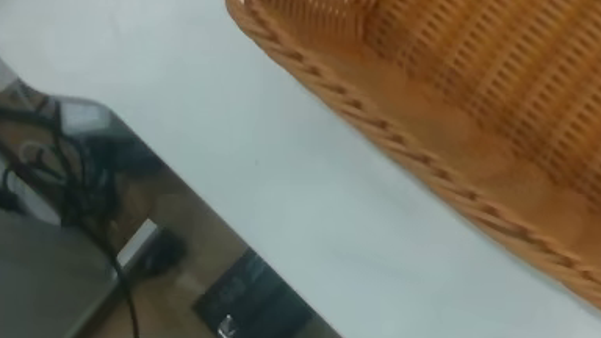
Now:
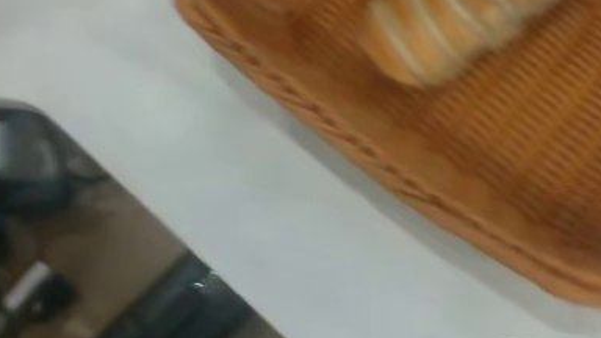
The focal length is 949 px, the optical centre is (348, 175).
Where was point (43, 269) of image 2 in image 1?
[151, 227]
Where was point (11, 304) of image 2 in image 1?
[123, 261]
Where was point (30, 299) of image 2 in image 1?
[141, 255]
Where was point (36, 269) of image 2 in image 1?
[145, 227]
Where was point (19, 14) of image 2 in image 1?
[80, 11]
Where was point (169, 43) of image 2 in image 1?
[233, 37]
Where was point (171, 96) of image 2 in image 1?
[236, 96]
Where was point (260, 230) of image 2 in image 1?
[332, 242]
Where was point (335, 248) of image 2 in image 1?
[412, 262]
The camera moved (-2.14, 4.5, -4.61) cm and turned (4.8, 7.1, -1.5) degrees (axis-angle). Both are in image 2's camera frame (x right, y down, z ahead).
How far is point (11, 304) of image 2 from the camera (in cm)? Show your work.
Same point in image 1: (123, 261)
Lens distortion: small
With the camera's turn undone = (123, 261) rotated by (-4.8, -7.1, 1.5) degrees = (-12, 339)
Parallax in y = 339 − 304 = 35 px
Pixels from centre = 339 − 175 = 164 px
Depth = (focal length × move down − pixels from centre × move ahead) ÷ parallax = (949 × 4.5 − 164 × (-4.61)) ÷ 35 = (4270.5 − (-756.04)) ÷ 35 = 5026.54 ÷ 35 = 143.6 cm
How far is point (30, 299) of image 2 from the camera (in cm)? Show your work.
Same point in image 1: (141, 255)
Lens distortion: small
With the camera's turn undone = (141, 255) rotated by (-4.8, -7.1, 1.5) degrees = (7, 333)
Parallax in y = 333 − 299 = 34 px
Pixels from centre = 333 − 175 = 158 px
Depth = (focal length × move down − pixels from centre × move ahead) ÷ parallax = (949 × 4.5 − 158 × (-4.61)) ÷ 34 = (4270.5 − (-728.38)) ÷ 34 = 4998.88 ÷ 34 = 147.0 cm
